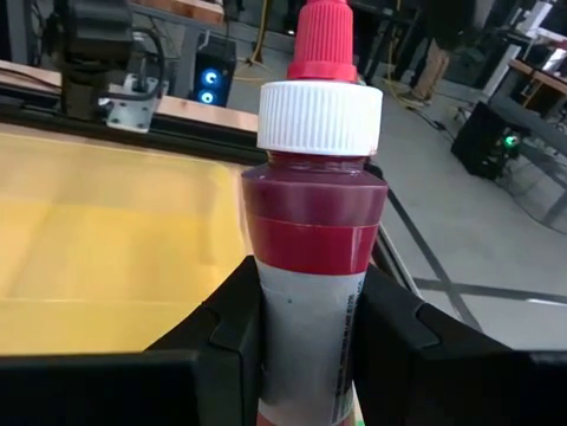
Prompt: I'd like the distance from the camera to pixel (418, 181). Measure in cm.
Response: 278.4 cm

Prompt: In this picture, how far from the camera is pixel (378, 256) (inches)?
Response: 17.8 in

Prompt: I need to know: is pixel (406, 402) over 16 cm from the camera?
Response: no

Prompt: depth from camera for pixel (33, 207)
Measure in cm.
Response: 36.2 cm

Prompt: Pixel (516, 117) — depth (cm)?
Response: 303.1 cm

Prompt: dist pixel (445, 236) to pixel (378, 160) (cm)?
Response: 83.7 cm

